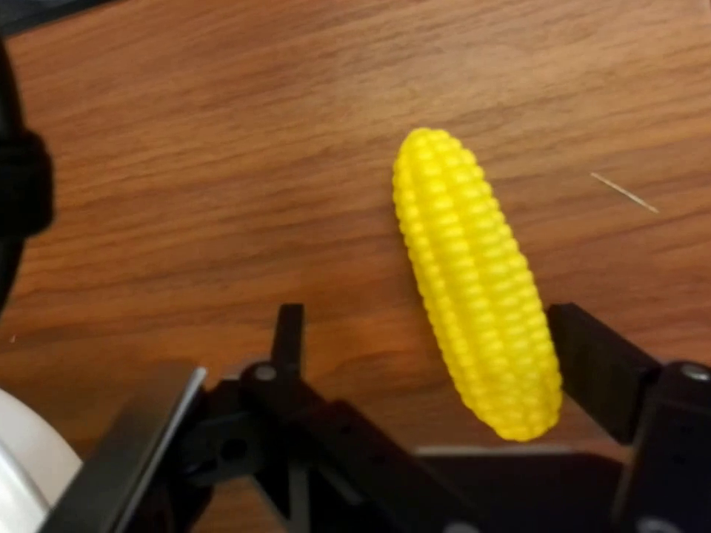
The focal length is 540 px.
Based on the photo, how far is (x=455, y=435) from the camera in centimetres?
17.4

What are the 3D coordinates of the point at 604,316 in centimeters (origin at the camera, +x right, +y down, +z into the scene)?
(7.4, 1.5, 16.5)

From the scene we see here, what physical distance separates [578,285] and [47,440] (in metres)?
0.155

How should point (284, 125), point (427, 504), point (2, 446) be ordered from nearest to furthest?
1. point (427, 504)
2. point (2, 446)
3. point (284, 125)

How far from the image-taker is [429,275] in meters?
0.158

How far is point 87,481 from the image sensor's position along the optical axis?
85 millimetres

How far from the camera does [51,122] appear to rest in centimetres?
18.8

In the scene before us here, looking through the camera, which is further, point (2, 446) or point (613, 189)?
point (613, 189)

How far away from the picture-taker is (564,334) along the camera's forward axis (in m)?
0.157

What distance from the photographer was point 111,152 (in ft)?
0.608

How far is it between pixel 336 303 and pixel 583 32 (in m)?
0.109

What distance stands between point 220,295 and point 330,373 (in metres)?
0.046

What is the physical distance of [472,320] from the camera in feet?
0.499

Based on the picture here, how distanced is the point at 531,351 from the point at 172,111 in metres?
0.137

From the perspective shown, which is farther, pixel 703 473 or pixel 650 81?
pixel 650 81

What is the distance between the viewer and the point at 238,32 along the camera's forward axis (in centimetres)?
17.7

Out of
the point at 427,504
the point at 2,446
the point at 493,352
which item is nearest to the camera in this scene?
the point at 427,504

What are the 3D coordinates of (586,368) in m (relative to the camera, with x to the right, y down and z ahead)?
(0.060, 0.027, 0.144)

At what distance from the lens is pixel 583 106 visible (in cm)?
16.2

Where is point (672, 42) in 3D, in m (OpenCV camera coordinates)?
(0.090, -0.064, 0.158)

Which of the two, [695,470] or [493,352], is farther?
[493,352]

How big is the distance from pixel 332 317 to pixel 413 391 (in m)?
0.035

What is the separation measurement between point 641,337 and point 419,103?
0.317 ft
